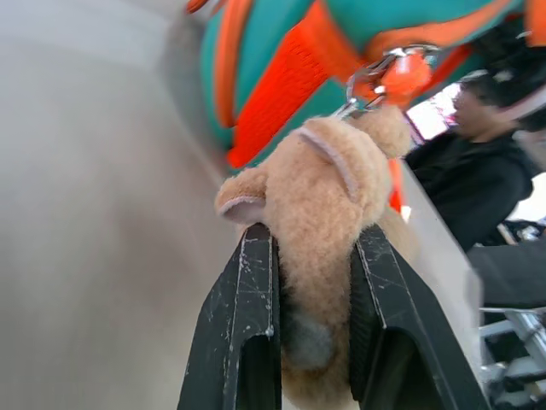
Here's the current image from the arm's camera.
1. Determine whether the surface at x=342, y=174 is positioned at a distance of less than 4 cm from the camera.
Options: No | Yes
No
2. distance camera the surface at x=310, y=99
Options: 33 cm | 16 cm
16 cm
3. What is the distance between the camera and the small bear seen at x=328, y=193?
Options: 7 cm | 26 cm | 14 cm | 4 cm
7 cm
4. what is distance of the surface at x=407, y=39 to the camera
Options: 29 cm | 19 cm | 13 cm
13 cm
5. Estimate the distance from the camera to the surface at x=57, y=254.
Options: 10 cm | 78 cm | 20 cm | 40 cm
10 cm
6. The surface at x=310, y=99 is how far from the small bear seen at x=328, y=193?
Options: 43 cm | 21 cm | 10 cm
10 cm
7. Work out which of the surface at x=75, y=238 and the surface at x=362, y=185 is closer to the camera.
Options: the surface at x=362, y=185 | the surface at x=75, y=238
the surface at x=362, y=185
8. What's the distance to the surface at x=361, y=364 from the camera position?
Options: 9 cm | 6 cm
6 cm
